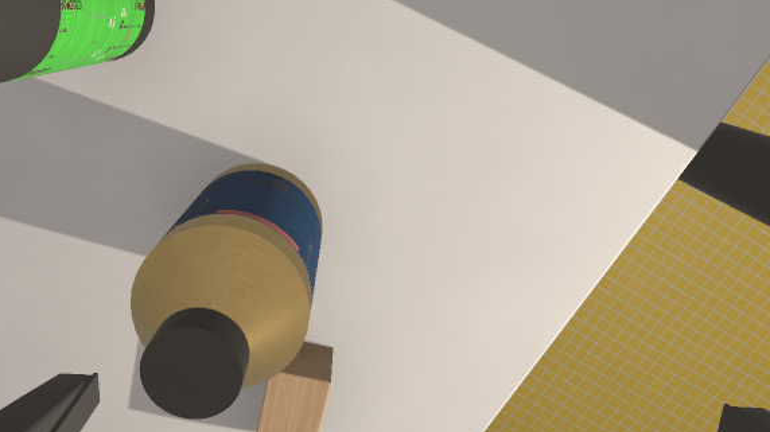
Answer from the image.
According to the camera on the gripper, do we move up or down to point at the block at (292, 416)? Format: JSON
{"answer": "down"}
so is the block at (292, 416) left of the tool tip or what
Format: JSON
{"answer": true}
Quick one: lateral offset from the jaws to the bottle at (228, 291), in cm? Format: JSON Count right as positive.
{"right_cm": -4.8}
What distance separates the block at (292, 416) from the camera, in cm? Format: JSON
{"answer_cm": 31.4}
